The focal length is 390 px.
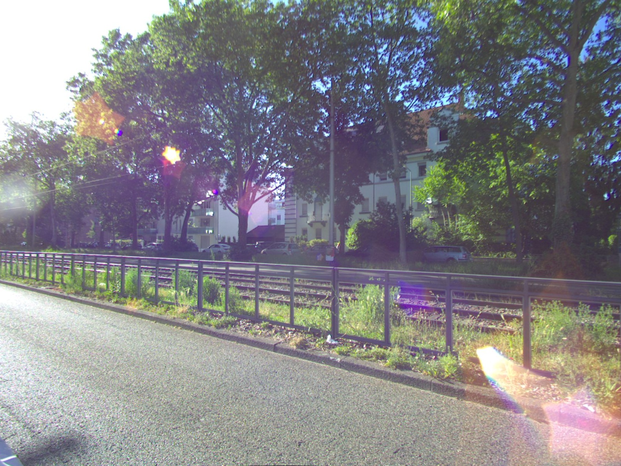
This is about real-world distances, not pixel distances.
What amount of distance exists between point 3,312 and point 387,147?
23.9m

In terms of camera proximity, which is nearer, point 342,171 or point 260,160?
point 342,171

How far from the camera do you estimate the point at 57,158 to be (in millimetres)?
50941

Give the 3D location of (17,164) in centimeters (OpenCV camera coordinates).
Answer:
(-3767, -858, 4740)

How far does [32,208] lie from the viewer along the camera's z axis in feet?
199

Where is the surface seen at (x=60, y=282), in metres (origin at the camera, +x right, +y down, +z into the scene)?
(-7.14, 1.38, 10.61)

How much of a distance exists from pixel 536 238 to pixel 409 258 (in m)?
18.9

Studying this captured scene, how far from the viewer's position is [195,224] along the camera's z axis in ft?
215

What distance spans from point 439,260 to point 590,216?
19.9 m

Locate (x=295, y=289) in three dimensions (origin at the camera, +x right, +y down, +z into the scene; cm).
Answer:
(-49, 171, 1203)

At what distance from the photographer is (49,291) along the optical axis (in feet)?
31.5

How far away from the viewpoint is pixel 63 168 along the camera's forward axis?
52.7 metres

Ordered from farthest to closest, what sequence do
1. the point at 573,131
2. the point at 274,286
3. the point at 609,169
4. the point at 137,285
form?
the point at 609,169, the point at 573,131, the point at 274,286, the point at 137,285

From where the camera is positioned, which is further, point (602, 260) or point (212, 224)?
point (212, 224)

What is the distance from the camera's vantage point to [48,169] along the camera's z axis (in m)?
53.4

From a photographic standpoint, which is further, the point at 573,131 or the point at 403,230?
the point at 403,230

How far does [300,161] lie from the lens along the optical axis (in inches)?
1284

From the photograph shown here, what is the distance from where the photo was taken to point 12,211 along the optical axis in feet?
224

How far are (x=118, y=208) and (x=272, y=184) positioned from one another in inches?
970

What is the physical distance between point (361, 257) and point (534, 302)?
16.0m

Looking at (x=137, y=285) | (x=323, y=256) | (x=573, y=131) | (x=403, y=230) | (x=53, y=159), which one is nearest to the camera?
(x=137, y=285)

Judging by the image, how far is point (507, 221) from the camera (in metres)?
37.6

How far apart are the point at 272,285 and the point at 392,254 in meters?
13.3
